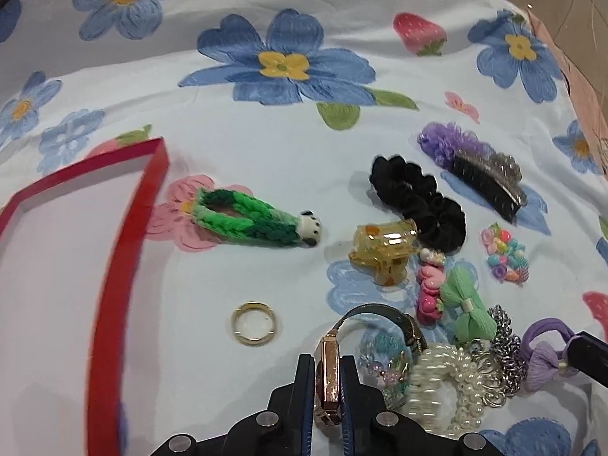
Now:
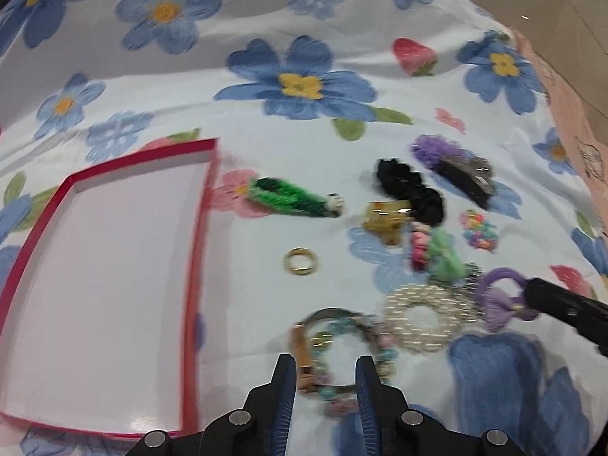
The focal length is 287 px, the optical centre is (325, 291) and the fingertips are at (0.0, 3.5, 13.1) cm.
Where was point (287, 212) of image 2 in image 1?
[241, 241]
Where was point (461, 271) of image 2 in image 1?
[488, 329]
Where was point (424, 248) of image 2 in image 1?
[436, 293]
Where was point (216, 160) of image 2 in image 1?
[161, 166]
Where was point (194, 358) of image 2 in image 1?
out of view
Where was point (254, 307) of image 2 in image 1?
[188, 397]
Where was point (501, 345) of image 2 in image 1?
[535, 436]
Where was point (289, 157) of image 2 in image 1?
[258, 156]
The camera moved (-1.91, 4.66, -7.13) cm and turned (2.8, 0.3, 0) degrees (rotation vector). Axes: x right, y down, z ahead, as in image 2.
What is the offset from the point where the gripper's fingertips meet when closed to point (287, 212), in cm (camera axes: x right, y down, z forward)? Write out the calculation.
Match in image 1: (241, 241)
Lens distortion: small
Without the rotation = (241, 241) rotated by (-2.8, -0.3, 0) degrees = (240, 255)
Disparity in x = 240 − 287 = -47 px
Pixels from centre = 240 − 325 = -85 px
Depth = (focal length × move right − pixels from centre × move ahead) ÷ disparity = (287 × (-1.91) − (-85) × (-7.13)) ÷ (-47) = (-548.17 − 606.05) ÷ (-47) = -1154.22 ÷ (-47) = 24.6 cm
Right of the camera ≈ -3.4 cm
Down from the camera ≈ -7.0 cm
Offset = (right, down, depth) − fingertips = (-3.4, -7.0, 24.6) − (0.0, 3.5, 13.1) = (-3.4, -10.5, 11.5) cm
Between the fingers? no
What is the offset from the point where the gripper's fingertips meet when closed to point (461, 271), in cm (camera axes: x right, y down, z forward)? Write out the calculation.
Match in image 1: (488, 329)
Lens distortion: too large to triangulate
Depth ≈ 21.2 cm
Right of the camera ≈ 11.0 cm
Down from the camera ≈ -1.6 cm
Offset = (right, down, depth) − fingertips = (11.0, -1.6, 21.2) − (0.0, 3.5, 13.1) = (11.0, -5.1, 8.1) cm
Between the fingers? no
